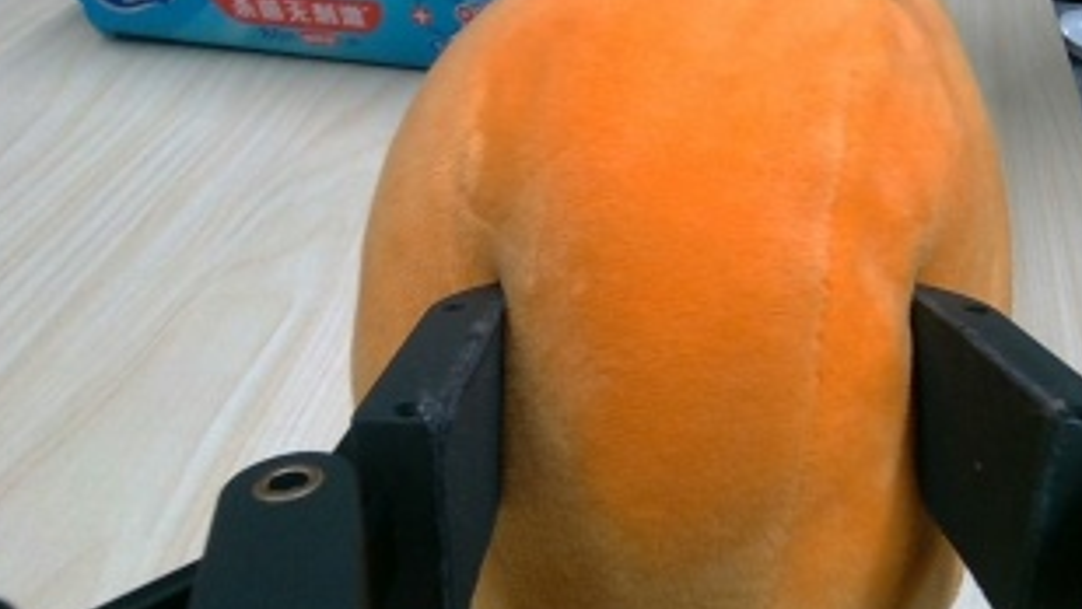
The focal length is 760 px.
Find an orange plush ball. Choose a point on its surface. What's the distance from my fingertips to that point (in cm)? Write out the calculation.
Where the fingertips would meet: at (706, 334), depth ≈ 11.2 cm
Orange plush ball: at (695, 152), depth ≈ 8.1 cm
Forward = object depth − fingertip depth = 8.1 − 11.2 = -3.1 cm
Right of the fingertips ≈ -0.4 cm
Down from the fingertips ≈ -2.1 cm
Total distance = √(forward² + right² + down²) = √((-3.1)² + (-0.4)² + (-2.1)²) = 3.8 cm
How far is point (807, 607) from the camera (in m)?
0.077
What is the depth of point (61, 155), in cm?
24.3
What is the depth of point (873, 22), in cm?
9.0
